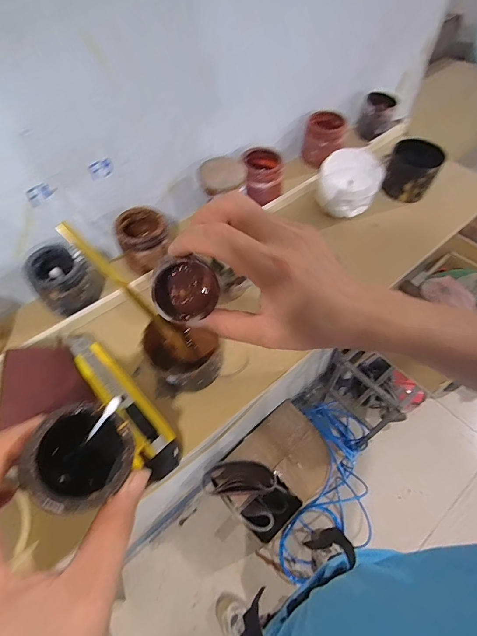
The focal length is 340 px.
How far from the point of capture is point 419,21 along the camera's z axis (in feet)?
1.70

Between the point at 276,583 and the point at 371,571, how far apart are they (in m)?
1.09

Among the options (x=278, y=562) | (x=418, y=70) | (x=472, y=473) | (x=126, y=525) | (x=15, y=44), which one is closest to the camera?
(x=126, y=525)

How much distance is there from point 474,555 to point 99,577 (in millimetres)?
363

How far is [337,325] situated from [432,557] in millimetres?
328

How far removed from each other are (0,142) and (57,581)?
0.31m

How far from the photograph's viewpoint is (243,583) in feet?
4.07

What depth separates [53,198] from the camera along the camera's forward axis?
1.092 feet

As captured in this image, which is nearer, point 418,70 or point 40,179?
point 40,179

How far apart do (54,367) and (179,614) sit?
4.399 feet

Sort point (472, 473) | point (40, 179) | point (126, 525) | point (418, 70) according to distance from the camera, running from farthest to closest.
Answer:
1. point (472, 473)
2. point (418, 70)
3. point (40, 179)
4. point (126, 525)

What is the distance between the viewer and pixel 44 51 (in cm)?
26.5

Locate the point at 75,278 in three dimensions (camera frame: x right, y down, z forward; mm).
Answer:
(-156, -38, 330)

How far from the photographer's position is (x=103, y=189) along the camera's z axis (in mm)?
362

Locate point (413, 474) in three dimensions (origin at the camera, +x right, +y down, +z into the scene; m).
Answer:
(0.731, 0.654, 1.434)

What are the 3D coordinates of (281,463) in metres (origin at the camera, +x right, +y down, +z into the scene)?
(0.158, 0.539, 1.274)

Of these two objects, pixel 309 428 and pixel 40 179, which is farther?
pixel 309 428

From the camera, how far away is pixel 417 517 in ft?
4.47

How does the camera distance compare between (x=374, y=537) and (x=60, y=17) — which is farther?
(x=374, y=537)

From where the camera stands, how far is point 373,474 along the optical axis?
143.5 cm

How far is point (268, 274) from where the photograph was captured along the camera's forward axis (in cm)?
21.7

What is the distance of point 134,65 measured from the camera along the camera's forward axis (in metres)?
0.31

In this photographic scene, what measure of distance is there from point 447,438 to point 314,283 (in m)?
1.62
